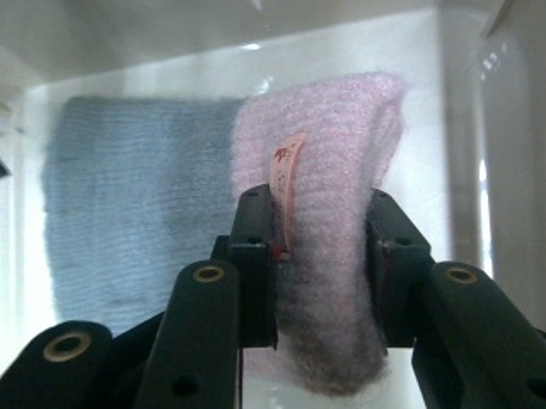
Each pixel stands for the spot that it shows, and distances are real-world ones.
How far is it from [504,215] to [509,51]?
0.182 ft

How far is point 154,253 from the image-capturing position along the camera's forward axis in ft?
0.414

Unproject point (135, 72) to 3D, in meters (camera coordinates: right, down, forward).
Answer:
(-0.064, -0.061, 0.172)

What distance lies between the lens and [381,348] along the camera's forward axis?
0.084 m

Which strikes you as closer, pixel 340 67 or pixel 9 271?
pixel 340 67

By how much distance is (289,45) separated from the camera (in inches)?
5.86

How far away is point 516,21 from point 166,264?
0.475 feet

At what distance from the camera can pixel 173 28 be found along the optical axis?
141 millimetres

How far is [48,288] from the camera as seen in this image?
0.187 meters

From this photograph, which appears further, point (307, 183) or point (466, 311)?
point (307, 183)

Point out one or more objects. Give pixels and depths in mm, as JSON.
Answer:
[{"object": "small label", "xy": [284, 183], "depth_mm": 94}]

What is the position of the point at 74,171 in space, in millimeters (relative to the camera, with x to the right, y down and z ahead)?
(-80, -13, 150)

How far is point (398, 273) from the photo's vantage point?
74mm

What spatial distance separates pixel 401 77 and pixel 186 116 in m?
0.080

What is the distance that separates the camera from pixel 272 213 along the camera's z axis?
0.092 meters

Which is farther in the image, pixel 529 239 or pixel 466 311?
pixel 529 239

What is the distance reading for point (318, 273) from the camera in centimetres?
8.5

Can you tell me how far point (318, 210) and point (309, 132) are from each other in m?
0.022
